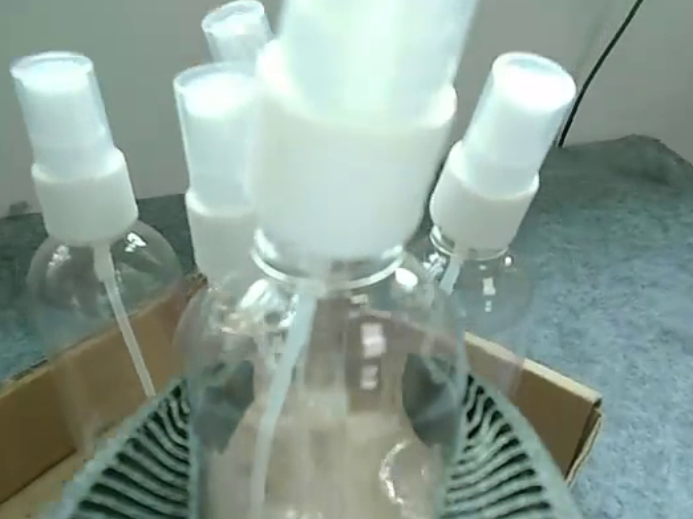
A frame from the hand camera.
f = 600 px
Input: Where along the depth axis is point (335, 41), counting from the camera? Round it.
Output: 3 inches.
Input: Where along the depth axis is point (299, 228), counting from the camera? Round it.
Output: 3 inches.
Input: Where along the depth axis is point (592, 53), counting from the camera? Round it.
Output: 17 inches.
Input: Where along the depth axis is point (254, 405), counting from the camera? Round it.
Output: 4 inches.
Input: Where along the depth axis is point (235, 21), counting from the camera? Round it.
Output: 6 inches.
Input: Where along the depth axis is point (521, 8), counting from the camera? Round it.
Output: 16 inches.
